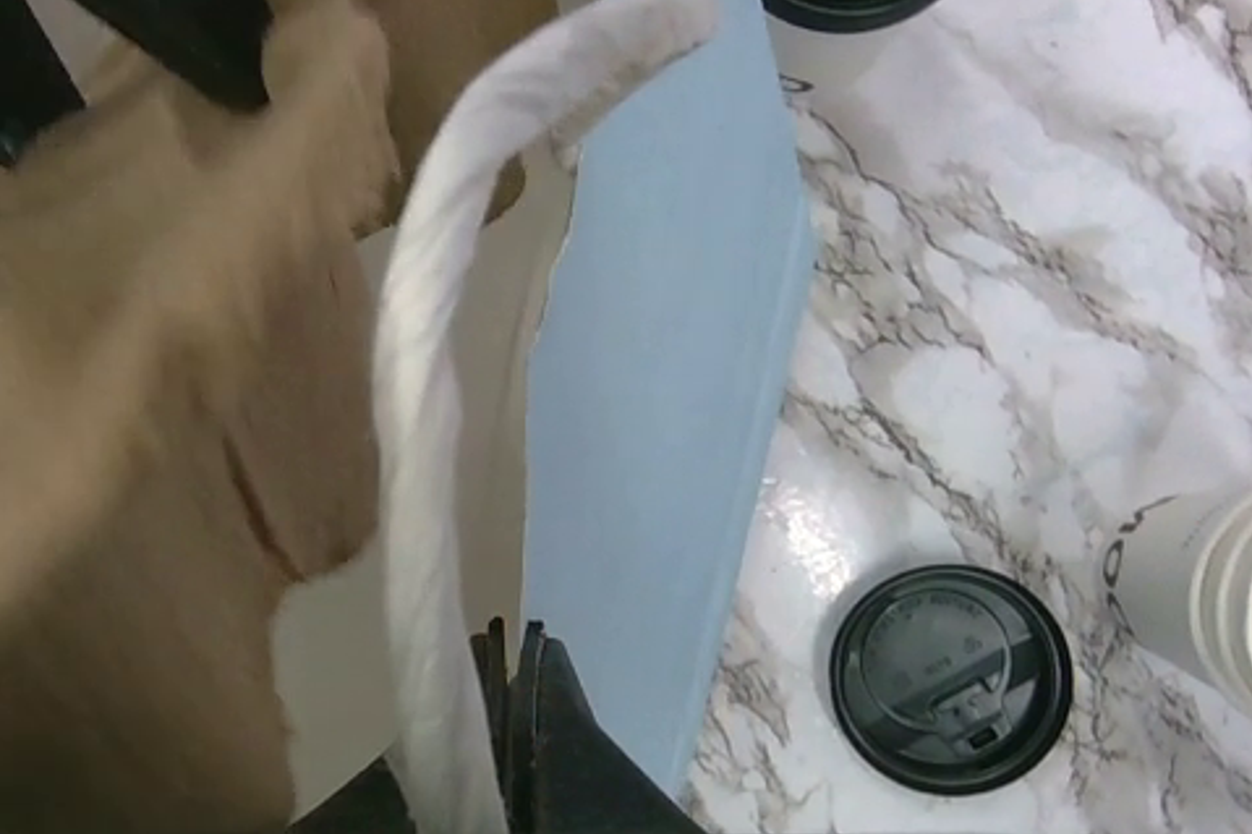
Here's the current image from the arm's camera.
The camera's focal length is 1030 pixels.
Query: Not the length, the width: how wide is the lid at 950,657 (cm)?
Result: 9.2 cm
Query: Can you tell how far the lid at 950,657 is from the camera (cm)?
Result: 42.0 cm
